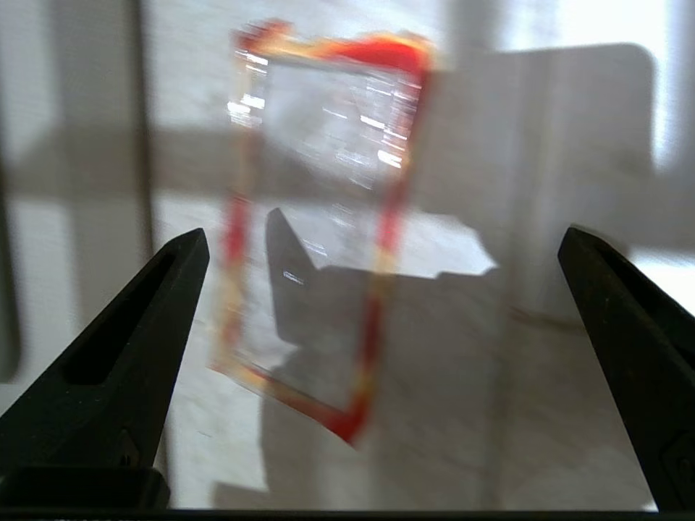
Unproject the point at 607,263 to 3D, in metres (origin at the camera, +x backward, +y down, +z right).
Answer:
(-0.106, 0.001, 0.058)

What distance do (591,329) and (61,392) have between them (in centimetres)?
10.7

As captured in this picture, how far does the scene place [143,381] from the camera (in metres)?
0.088

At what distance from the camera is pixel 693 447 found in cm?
7.8

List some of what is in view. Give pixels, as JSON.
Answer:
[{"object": "red-and-yellow-edged wrapper", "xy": [316, 223]}]

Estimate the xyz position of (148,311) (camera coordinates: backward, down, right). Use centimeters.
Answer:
(-9.5, 1.0, -4.1)

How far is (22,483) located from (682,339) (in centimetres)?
11.1

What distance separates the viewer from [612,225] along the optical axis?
0.387ft

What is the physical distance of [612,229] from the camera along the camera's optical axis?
0.387 feet

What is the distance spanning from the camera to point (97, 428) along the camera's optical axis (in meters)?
0.072

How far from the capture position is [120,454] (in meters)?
0.079

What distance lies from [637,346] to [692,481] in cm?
2.4

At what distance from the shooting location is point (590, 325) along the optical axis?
108mm

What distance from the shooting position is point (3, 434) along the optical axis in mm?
67
